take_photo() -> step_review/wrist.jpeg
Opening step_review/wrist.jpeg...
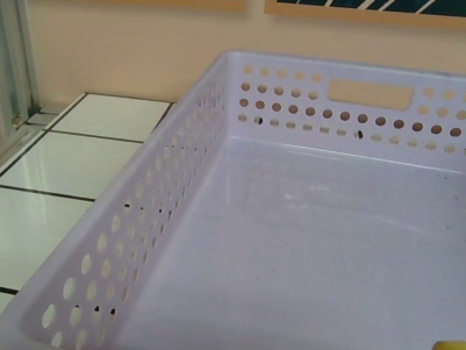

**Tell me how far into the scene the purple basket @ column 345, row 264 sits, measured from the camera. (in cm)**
About 29.9 cm from the camera.

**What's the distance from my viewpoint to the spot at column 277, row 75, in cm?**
Looks like 40.7 cm.

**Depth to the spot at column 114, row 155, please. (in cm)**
Roughly 39.9 cm from the viewpoint.

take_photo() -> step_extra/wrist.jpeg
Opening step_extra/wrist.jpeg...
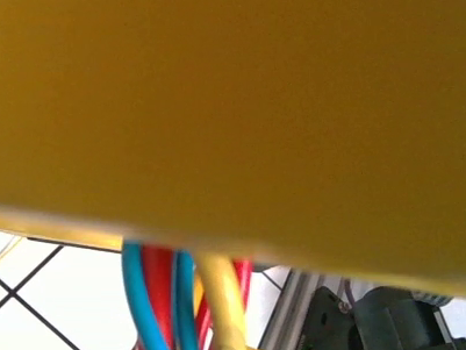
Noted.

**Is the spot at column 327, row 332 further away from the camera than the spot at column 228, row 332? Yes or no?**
Yes

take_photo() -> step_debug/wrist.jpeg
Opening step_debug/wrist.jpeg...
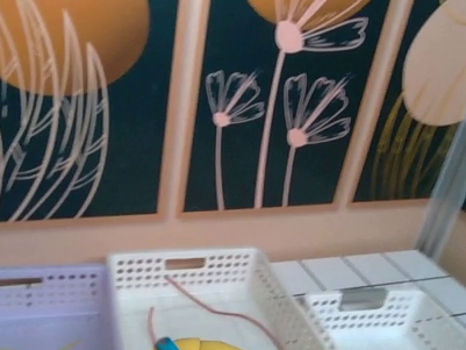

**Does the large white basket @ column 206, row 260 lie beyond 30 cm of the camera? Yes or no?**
Yes

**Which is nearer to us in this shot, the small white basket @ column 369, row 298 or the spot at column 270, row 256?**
That would be the small white basket @ column 369, row 298.

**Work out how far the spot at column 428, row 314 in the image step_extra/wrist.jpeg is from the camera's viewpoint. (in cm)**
Maybe 36.6 cm.

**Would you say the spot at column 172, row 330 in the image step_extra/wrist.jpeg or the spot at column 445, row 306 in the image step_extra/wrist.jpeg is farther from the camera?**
The spot at column 445, row 306 in the image step_extra/wrist.jpeg, by depth.

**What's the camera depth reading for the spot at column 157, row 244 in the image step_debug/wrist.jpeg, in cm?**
Close to 77.9 cm.

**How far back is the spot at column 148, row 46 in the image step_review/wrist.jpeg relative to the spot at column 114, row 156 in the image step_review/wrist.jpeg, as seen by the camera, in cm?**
Roughly 8.3 cm farther from the camera.

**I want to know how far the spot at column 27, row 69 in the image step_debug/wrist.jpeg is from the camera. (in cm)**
It's 58.3 cm away.

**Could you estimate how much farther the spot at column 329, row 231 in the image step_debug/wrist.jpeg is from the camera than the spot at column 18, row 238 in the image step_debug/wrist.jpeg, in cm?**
It's 25.8 cm deeper.

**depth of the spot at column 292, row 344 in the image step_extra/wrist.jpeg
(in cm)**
Close to 46.3 cm.

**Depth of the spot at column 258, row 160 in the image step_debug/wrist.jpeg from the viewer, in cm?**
79.2 cm, roughly.

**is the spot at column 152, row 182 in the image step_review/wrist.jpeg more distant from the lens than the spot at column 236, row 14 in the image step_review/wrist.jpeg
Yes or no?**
No

